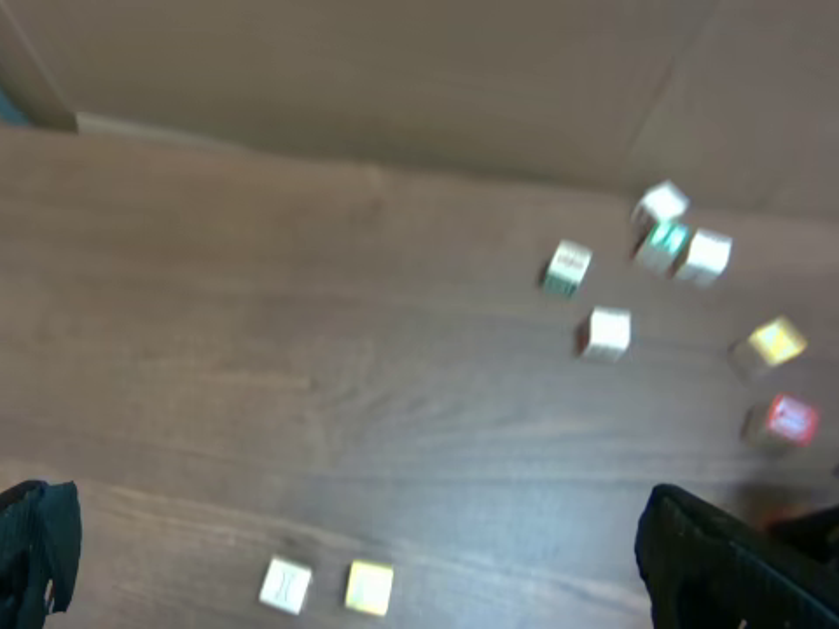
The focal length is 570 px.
Q: If the items were numbered upward starting from the bottom of the picture, which of the plain pale cube at pixel 287,582 or the acorn-marked cube at pixel 605,329 gets the smaller number?
A: the plain pale cube
Q: Would a person facing the camera need to reach to their right to get the plain pale cube at pixel 287,582?
A: yes
Q: Suppose a pointer is wrongly resting on the plain pale cube at pixel 287,582 instead of the acorn-marked cube at pixel 605,329. To fix it, should it slide right or left in the picture?
A: right
Q: With y growing downward, would a filter keeping objects whose y is greater than the y of the plain pale cube at pixel 287,582 keep the acorn-marked cube at pixel 605,329?
A: no
